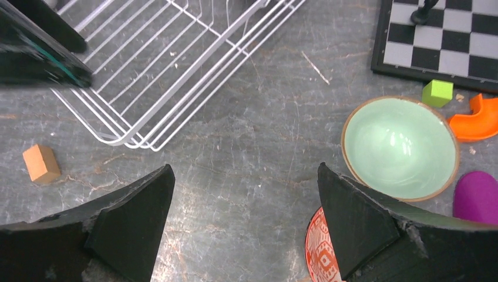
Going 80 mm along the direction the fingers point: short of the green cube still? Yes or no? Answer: yes
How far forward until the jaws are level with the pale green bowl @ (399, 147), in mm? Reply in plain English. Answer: The pale green bowl: 102 mm.
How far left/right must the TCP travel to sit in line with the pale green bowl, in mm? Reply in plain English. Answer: Best guess: 181 mm to the right.
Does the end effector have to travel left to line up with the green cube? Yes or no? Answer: no
